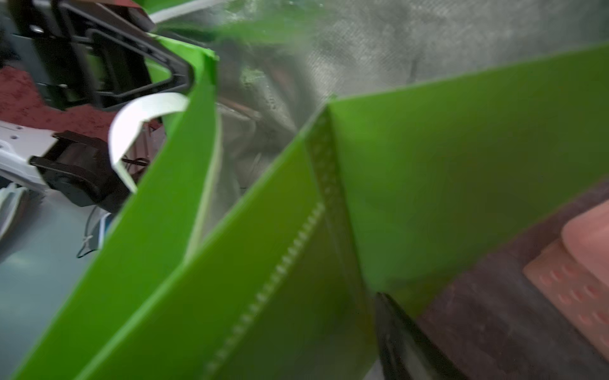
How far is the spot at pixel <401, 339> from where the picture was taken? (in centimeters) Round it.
7 cm
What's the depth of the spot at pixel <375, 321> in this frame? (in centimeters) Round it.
10 cm
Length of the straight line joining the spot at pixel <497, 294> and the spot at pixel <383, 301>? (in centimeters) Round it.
20 cm
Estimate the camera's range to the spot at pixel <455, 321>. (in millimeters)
202 mm
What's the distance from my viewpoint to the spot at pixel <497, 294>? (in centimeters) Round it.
20 cm
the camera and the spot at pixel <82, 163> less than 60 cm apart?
yes
